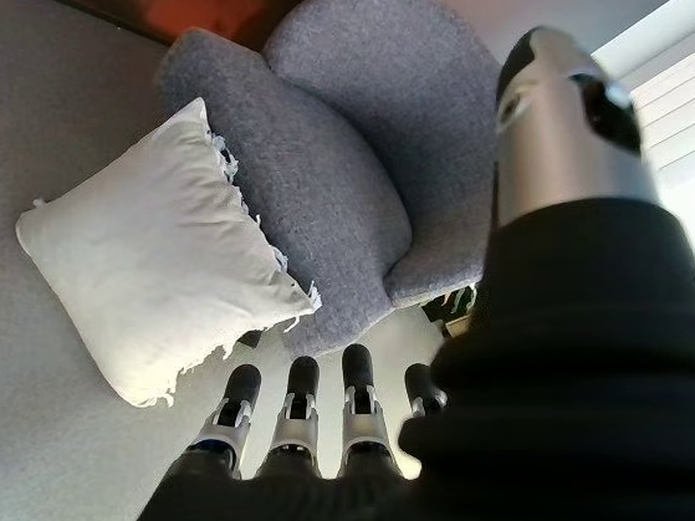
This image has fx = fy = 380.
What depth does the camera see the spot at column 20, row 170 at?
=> ~66.4 centimetres
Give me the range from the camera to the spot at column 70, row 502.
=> ~50.3 centimetres
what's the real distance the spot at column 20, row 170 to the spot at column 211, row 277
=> ~45.7 centimetres
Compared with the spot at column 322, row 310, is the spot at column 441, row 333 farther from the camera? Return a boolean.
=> True
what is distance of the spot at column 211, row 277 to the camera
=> ~52.4 centimetres
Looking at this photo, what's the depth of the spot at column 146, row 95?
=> ~100.1 centimetres
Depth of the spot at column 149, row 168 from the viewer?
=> ~54.5 centimetres
